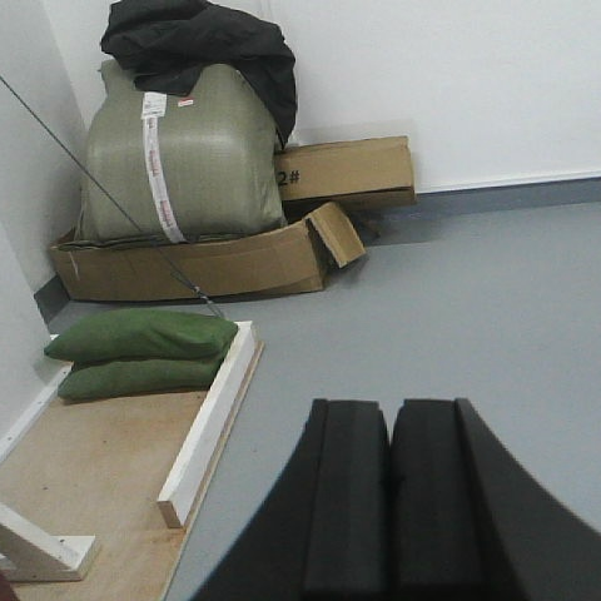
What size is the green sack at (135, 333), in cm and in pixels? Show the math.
Real size ≈ 45.6 cm
Opposite edges: (56, 337), (236, 330)
Size in pixels = √((236 − 56)² + (337 − 330)²) = 180 px
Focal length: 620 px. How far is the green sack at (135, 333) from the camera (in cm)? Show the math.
Distance = focal length × real size / size in pixels = 620 × 45.6 / 180 = 157.1 cm
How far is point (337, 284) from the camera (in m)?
2.11
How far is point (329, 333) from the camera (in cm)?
183.7
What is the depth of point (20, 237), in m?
2.03
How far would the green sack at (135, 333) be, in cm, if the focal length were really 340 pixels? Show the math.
Distance = focal length × real size / size in pixels = 340 × 45.6 / 180 = 86.1 cm
